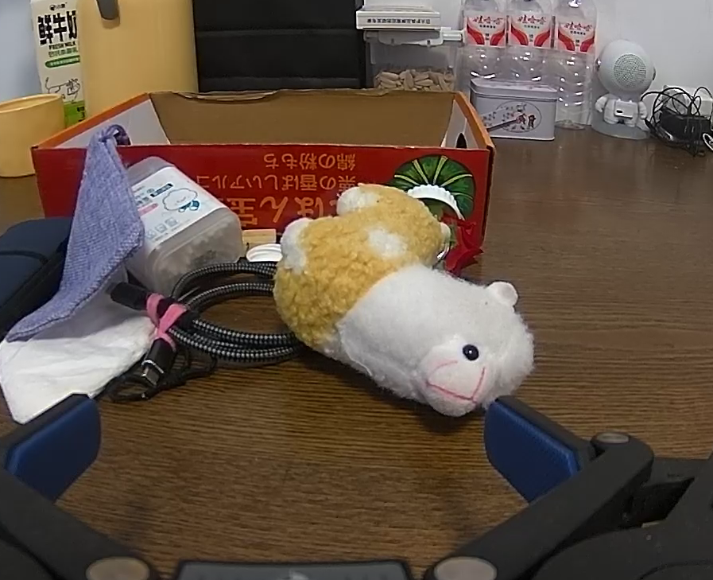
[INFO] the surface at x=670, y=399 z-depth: 10 inches.
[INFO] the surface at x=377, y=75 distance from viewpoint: 27 inches.
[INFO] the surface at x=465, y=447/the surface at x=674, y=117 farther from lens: The surface at x=674, y=117.
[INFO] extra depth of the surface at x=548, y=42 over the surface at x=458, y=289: 18 inches.
